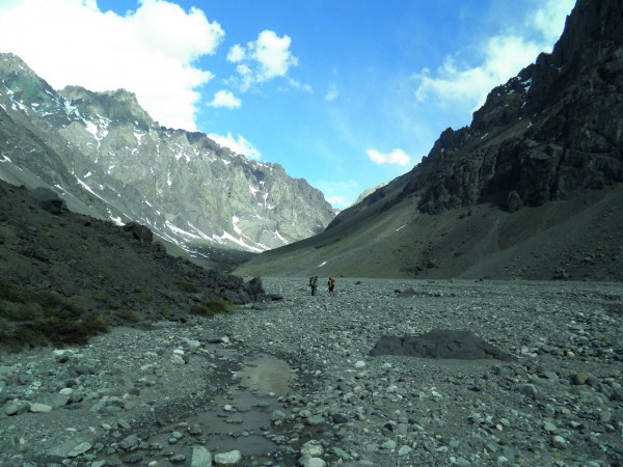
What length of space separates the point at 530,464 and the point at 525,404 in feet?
11.3

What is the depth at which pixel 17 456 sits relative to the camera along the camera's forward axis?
931 cm

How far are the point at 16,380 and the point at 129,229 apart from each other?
108ft

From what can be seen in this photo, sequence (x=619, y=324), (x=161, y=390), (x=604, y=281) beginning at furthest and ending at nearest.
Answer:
(x=604, y=281)
(x=619, y=324)
(x=161, y=390)

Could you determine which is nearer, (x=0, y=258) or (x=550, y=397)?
(x=550, y=397)

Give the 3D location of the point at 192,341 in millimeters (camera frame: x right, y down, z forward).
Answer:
(-6002, 5478, 21266)

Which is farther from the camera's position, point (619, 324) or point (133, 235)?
point (133, 235)

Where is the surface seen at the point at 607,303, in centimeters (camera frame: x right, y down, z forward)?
(2248, 531, 3194)

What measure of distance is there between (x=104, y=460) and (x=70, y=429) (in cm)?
183

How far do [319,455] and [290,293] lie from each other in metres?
50.5

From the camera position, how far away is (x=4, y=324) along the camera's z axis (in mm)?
17672

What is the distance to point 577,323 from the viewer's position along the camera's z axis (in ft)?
75.4

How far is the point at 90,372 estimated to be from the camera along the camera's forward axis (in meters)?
14.6

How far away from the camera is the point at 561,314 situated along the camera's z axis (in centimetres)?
2647

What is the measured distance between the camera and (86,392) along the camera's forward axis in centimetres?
1291

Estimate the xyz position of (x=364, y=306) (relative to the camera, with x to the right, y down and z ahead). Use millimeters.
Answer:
(4876, 6674, 38406)

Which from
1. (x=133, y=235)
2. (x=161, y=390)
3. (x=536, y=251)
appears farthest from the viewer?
(x=536, y=251)

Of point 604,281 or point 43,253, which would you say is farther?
point 604,281

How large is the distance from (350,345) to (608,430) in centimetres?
1213

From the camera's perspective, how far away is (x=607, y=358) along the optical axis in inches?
623

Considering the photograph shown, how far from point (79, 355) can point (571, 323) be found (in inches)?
953

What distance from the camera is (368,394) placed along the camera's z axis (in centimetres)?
1365

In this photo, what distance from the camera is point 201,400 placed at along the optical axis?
13.9 metres
